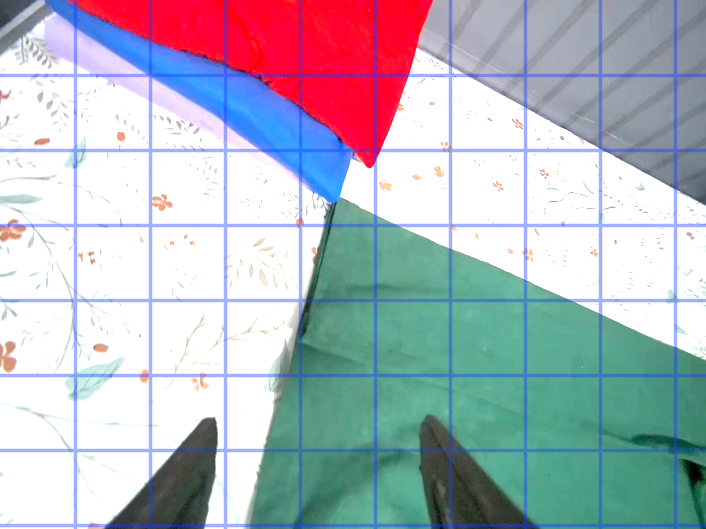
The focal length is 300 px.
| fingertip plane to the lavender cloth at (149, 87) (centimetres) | 21.6 |
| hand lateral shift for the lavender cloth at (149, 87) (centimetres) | 13.2 to the left |
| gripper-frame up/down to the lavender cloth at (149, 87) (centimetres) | 10.0 up |
